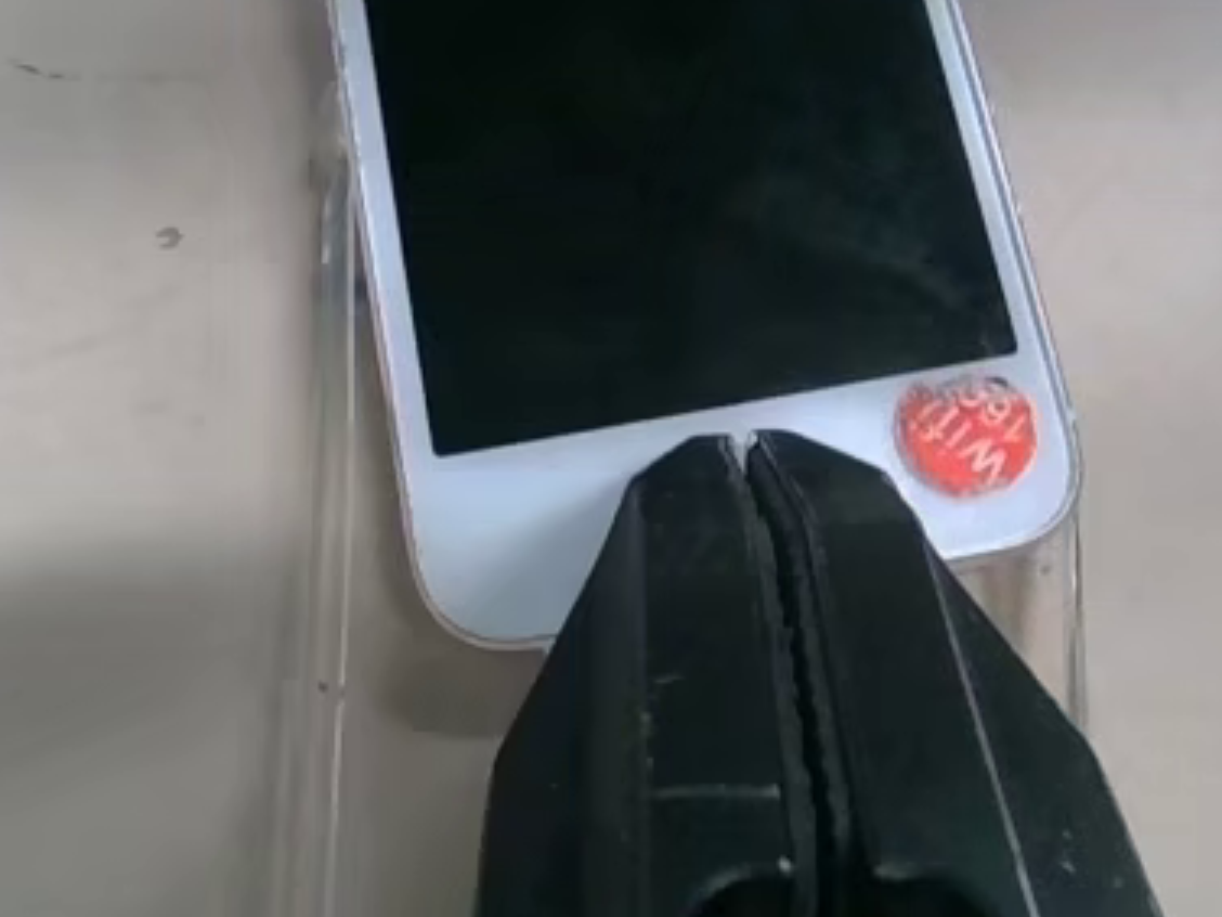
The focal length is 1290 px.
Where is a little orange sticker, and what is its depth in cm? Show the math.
Pixel: (970, 437)
Endpoints: (899, 446), (1035, 433)
Apparent span = sqrt((1035 - 899)**2 + (446 - 433)**2) = 137 px
True span ~ 1.1 cm
Depth = focal length * true span / apparent span = 1290 * 1.1 / 137 = 10.4 cm
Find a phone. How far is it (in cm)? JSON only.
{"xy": [654, 66], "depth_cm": 11.3}
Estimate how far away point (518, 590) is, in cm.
10.0
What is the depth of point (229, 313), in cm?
10.9
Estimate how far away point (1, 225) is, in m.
0.112
